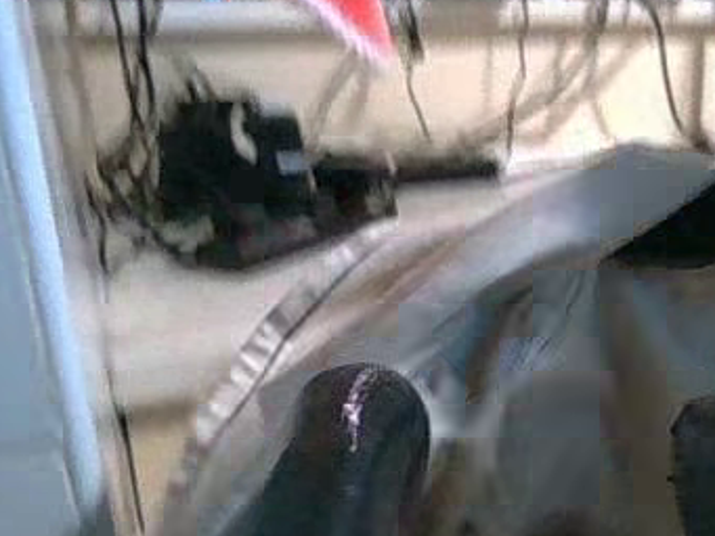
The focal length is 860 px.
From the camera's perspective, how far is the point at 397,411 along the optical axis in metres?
0.091

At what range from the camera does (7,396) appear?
0.304 m

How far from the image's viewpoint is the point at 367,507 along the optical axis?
0.072 m

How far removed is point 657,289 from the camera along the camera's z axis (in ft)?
0.876

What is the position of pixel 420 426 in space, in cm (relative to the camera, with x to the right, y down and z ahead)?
(0.7, 1.8, 9.4)

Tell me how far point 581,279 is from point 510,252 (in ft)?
0.106

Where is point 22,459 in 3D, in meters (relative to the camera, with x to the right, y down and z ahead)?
(-0.117, 0.068, 0.312)

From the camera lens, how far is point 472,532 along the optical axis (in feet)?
0.882

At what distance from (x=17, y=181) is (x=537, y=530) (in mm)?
202

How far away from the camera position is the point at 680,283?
0.268m

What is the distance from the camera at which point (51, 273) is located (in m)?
0.302

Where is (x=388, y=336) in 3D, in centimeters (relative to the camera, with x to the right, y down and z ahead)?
(1.0, 2.0, 25.2)

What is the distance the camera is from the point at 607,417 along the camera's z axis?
0.265m

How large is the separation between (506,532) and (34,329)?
0.171 metres

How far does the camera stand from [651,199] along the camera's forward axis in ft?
0.802

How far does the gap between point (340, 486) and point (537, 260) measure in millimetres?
181
